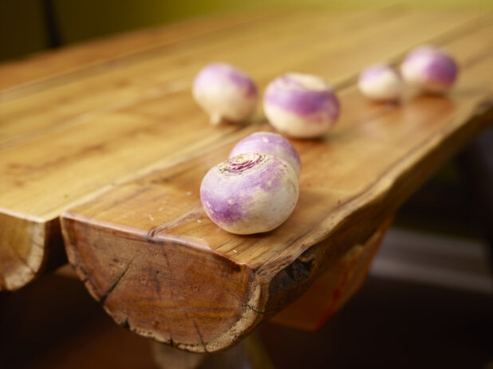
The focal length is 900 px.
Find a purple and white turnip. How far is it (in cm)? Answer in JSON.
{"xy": [250, 193], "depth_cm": 68.8}
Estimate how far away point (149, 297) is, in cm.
72.0
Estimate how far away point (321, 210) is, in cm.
74.4
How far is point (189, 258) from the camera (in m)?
0.687
